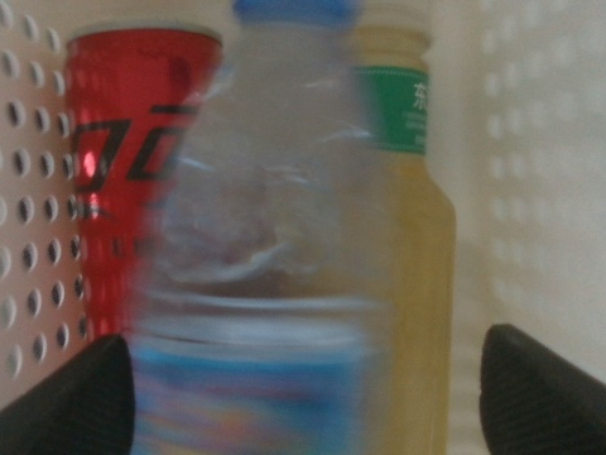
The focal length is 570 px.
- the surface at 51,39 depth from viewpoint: 201 millimeters
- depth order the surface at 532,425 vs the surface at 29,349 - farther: The surface at 29,349
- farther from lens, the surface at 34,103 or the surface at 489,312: The surface at 489,312
